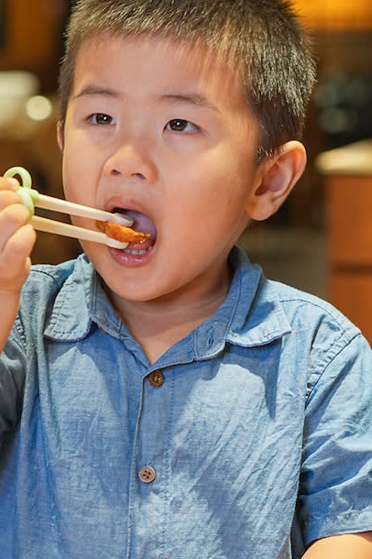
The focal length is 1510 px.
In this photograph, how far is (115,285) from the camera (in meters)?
1.24

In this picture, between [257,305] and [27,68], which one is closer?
[257,305]

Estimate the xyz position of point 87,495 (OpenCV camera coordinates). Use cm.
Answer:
(-8, 18, 125)

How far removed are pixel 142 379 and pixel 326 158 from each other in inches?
97.0

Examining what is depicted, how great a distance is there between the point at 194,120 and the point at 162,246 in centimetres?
11

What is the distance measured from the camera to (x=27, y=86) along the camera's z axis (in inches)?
337

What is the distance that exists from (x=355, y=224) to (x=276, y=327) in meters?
2.30

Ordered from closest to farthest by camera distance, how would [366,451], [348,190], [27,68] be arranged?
[366,451] < [348,190] < [27,68]

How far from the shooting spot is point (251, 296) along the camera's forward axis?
1.33 meters

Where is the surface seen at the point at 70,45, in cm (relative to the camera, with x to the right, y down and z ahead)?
(-10, -21, 133)

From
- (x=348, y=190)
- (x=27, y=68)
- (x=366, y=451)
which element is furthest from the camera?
(x=27, y=68)

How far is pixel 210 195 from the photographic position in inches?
48.8

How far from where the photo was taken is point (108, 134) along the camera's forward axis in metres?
1.22

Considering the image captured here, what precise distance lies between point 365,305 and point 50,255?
3.92m

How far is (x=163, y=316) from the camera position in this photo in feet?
4.37

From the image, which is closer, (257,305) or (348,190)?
(257,305)

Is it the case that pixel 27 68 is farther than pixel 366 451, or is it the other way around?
pixel 27 68

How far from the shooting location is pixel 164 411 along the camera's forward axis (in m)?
1.26

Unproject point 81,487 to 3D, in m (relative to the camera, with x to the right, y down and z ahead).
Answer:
(-0.09, 0.17, 1.25)

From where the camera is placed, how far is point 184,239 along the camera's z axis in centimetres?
123

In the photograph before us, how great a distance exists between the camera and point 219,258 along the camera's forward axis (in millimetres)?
1328

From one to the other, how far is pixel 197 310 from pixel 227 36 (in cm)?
24

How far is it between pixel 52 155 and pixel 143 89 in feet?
18.7
